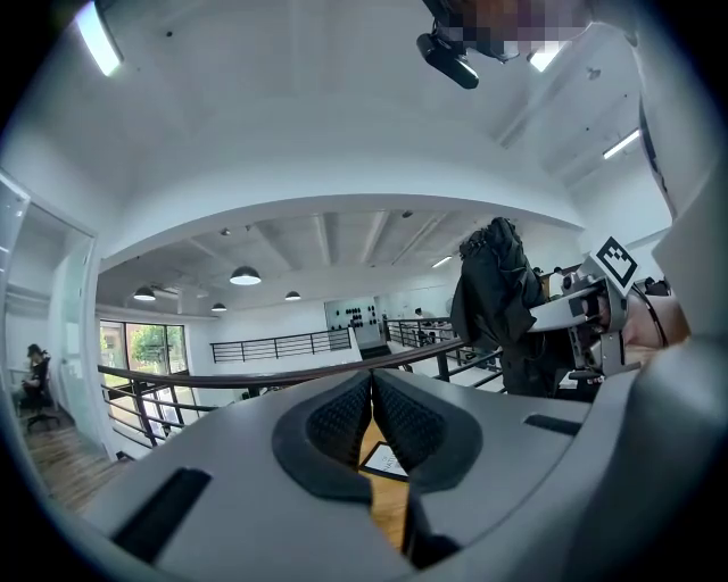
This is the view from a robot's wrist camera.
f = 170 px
Looking through the camera, the surface at x=366, y=177 is about 1.30 m away.
Looking through the camera, the surface at x=275, y=283 is about 6.47 m away.
Looking through the camera, the surface at x=333, y=221 is about 4.18 m away.
